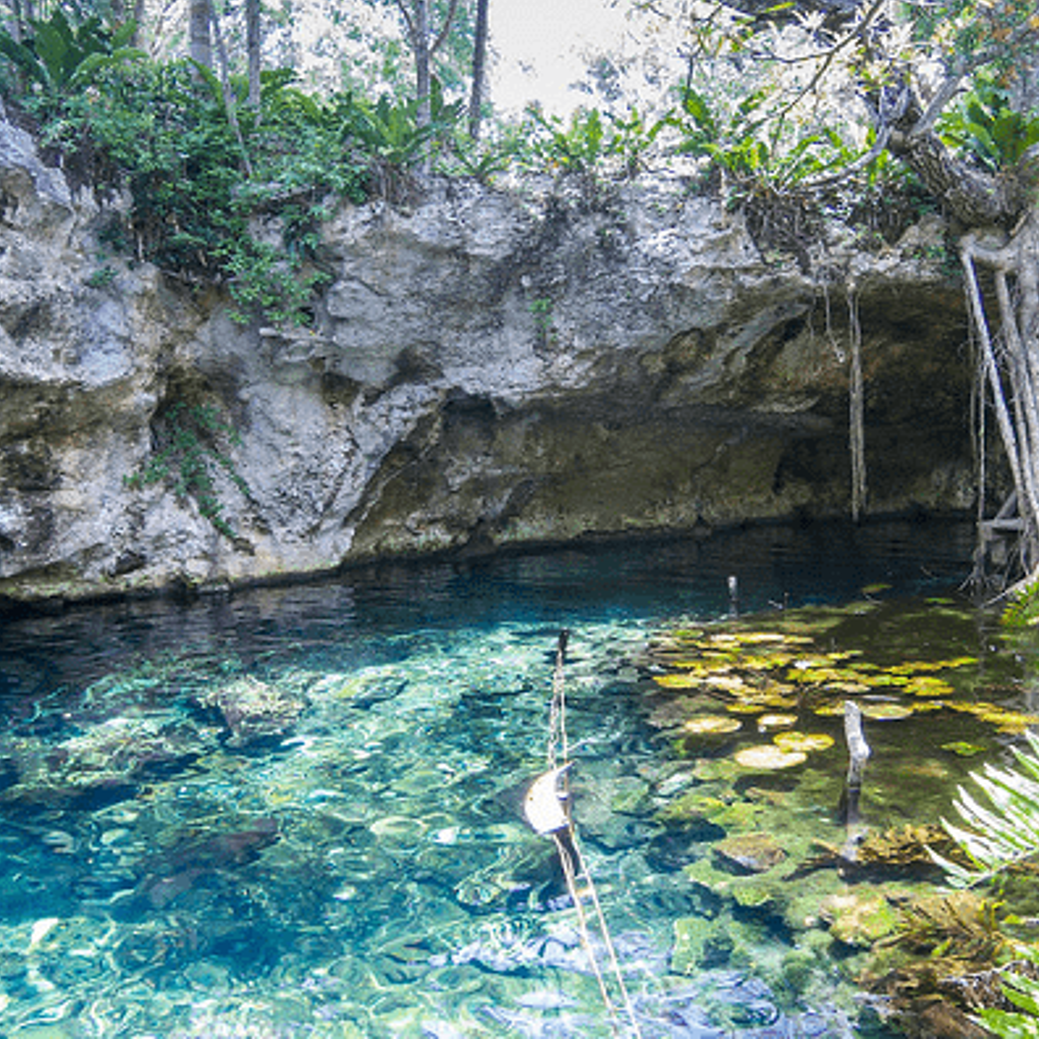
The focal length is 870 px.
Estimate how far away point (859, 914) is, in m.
3.271
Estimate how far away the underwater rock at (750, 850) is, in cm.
377.9
